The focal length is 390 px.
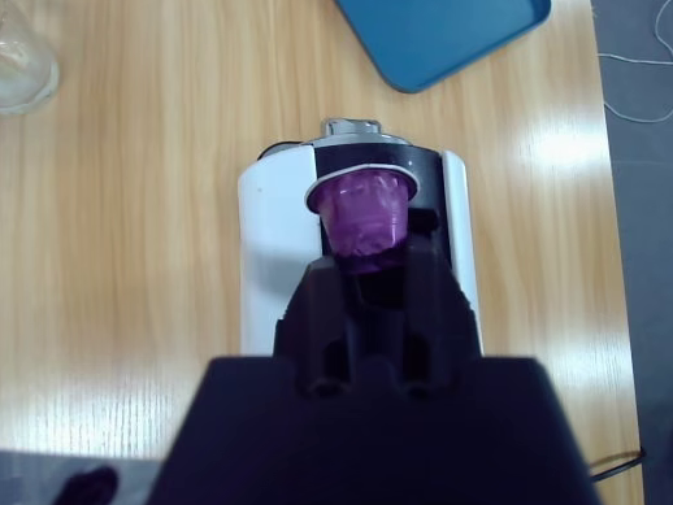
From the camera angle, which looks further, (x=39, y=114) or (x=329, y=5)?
(x=329, y=5)

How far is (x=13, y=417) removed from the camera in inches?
11.51

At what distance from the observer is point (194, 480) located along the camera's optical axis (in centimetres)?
4.5

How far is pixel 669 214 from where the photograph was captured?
139.8 centimetres

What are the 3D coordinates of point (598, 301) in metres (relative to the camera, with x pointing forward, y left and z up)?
(0.406, -0.293, -0.055)

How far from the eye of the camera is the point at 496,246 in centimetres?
38.7

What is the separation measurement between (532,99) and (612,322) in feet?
0.873

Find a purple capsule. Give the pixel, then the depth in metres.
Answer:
(363,209), 0.109 metres

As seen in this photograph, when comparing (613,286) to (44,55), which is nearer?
(44,55)

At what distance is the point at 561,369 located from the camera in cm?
38.9

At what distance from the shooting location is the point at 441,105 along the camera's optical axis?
0.387 m

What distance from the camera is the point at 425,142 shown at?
0.380 metres

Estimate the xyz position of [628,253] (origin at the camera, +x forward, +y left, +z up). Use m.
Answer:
(1.339, -1.080, -0.003)

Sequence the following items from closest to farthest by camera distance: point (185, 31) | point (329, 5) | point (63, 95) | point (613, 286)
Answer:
point (63, 95) < point (185, 31) < point (329, 5) < point (613, 286)

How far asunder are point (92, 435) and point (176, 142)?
0.237 metres

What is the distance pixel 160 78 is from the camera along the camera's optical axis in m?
0.337

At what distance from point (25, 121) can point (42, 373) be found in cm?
19.1

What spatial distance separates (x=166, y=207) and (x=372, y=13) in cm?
26.4
